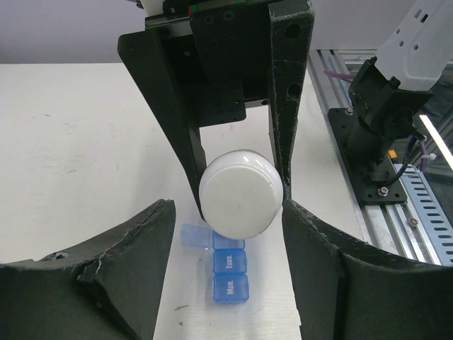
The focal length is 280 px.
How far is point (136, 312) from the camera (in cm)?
9.4
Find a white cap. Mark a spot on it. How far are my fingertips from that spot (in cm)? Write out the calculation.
Where the fingertips would meet: at (226, 206), depth ≈ 14.9 cm
White cap: at (241, 187), depth ≈ 13.8 cm
Forward = object depth - fingertip depth = 13.8 - 14.9 = -1.1 cm
Right of the fingertips ≈ 0.7 cm
Down from the fingertips ≈ -1.1 cm
Distance = √(forward² + right² + down²) = √((-1.1)² + 0.7² + (-1.1)²) = 1.7 cm
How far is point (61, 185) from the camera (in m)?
0.41
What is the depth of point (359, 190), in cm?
39.8
